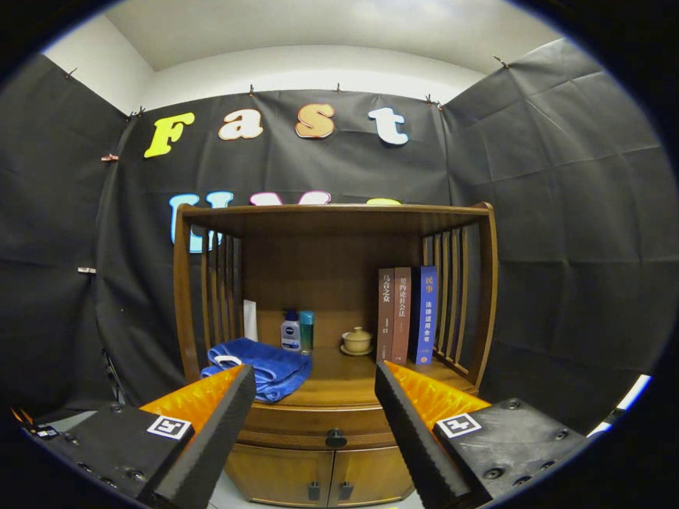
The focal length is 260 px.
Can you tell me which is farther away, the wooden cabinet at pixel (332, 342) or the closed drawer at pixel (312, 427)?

wooden cabinet

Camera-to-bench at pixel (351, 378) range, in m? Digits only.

0.493

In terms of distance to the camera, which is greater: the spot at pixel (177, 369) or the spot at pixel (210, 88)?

spot at pixel (210, 88)

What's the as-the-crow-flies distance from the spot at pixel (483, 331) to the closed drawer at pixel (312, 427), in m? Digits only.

0.366

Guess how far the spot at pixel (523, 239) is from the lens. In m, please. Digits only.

0.812

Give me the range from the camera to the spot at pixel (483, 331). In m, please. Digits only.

0.401

